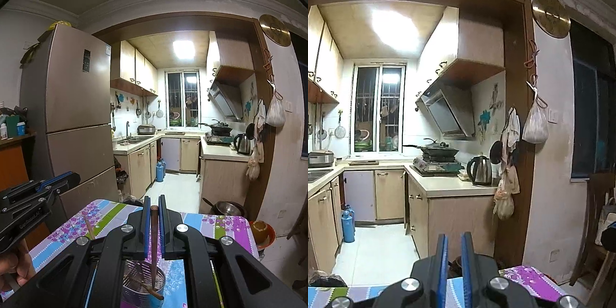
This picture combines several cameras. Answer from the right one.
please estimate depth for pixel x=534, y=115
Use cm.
The depth is 122.6 cm.
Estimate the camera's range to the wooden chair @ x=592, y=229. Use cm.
Its depth is about 145.7 cm.
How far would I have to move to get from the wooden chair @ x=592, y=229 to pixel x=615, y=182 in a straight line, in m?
Around 0.510 m.
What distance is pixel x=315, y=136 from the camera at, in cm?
It's roughly 259.6 cm from the lens.
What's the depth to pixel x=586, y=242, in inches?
It's 57.6 in away.
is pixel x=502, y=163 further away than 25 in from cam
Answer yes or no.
Yes.
